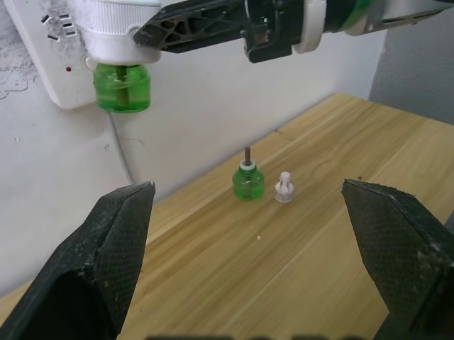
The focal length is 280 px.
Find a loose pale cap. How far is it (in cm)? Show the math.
Location: (284, 188)
Edges: (284, 171), (284, 202)
Span in the image = 202 − 171 = 31 px
Actual span ≈ 4.2 cm
Distance = focal length × actual span / span in the image = 280 × 4.2 / 31 = 37.9 cm
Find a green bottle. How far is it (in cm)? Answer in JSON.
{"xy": [123, 86], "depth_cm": 20.3}
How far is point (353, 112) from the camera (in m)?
0.56
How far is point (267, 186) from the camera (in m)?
0.40
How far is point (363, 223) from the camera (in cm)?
8.9
